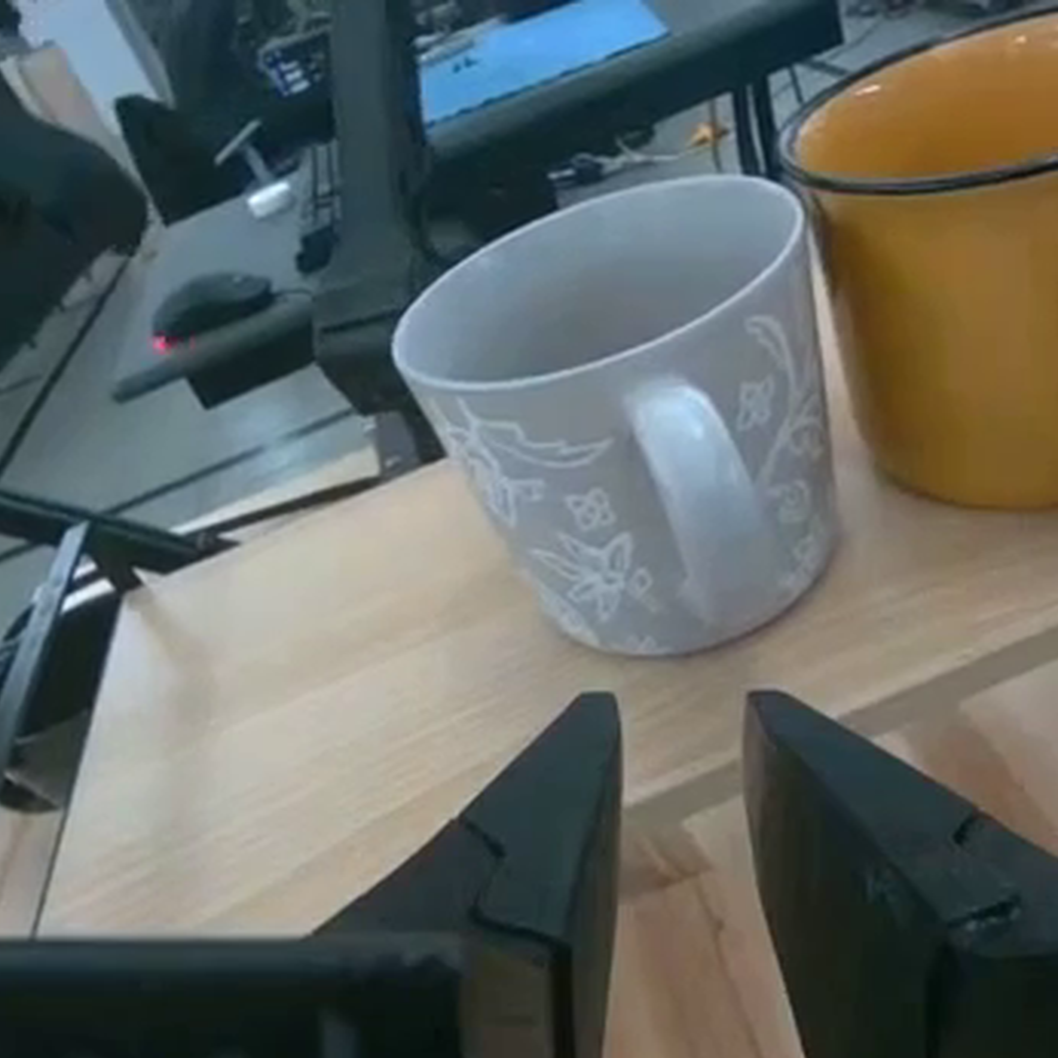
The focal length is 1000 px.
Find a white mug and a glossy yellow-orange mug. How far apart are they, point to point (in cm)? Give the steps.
White mug: at (637, 429), depth: about 18.3 cm
Glossy yellow-orange mug: at (1019, 166), depth: about 19.4 cm
Offset across the image: about 9.3 cm
Depth offset = 19.4 - 18.3 = 1.1 cm
Total distance = sqrt(offset across the image^2 + depth offset^2) = sqrt(9.3^2 + 1.1^2) = 9.4 cm
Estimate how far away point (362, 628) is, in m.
0.312
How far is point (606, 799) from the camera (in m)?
0.084
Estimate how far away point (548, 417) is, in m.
0.203
